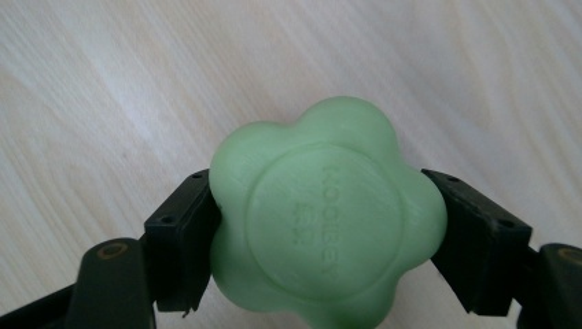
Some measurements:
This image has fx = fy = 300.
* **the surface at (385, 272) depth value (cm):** 7.0
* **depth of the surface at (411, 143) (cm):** 13.6
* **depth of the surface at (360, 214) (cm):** 6.8
